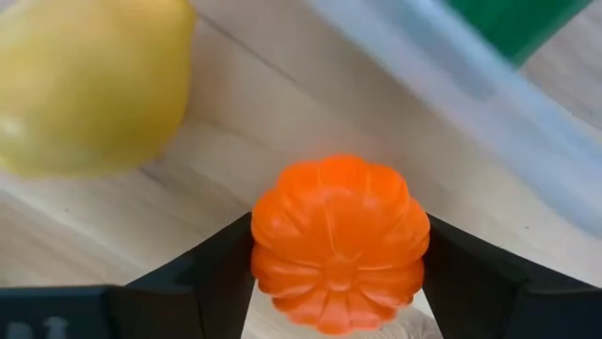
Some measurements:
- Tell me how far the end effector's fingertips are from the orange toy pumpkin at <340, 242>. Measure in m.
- 0.034 m.
